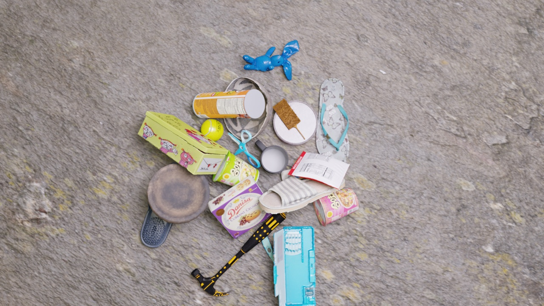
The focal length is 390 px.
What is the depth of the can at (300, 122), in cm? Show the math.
Edges: (294, 100), (294, 145)
Actual span across the line of sight ≈ 13.1 cm
Span in pixels = 145 − 100 = 45 px
Depth = focal length × actual span / span in pixels = 390 × 13.1 / 45 = 113.5 cm
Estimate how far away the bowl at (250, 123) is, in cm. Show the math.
Edges: (253, 79), (253, 138)
Actual span across the line of sight ≈ 17.0 cm
Span in pixels = 138 − 79 = 59 px
Depth = focal length × actual span / span in pixels = 390 × 17.0 / 59 = 112.4 cm
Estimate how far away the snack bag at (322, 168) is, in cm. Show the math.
Edges: (295, 161), (345, 175)
Actual span across the line of sight ≈ 14.4 cm
Span in pixels = √((345 − 295)² + (175 − 161)²) = 52 px
Depth = focal length × actual span / span in pixels = 390 × 14.4 / 52 = 108.0 cm
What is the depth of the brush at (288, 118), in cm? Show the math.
Edges: (277, 102), (304, 139)
Actual span across the line of sight ≈ 13.1 cm
Span in pixels = √((304 − 277)² + (139 − 102)²) = 46 px
Depth = focal length × actual span / span in pixels = 390 × 13.1 / 46 = 111.1 cm
